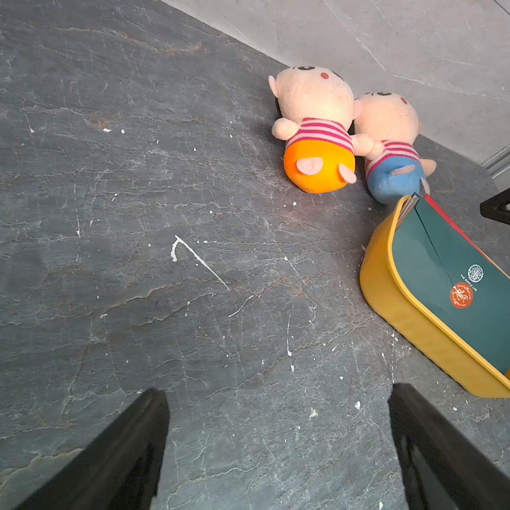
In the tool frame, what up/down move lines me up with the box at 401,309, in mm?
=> Down 107 mm
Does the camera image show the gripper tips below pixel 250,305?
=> Yes
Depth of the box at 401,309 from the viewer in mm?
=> Around 305 mm
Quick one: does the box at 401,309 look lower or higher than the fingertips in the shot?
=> Higher
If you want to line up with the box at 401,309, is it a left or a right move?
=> Right
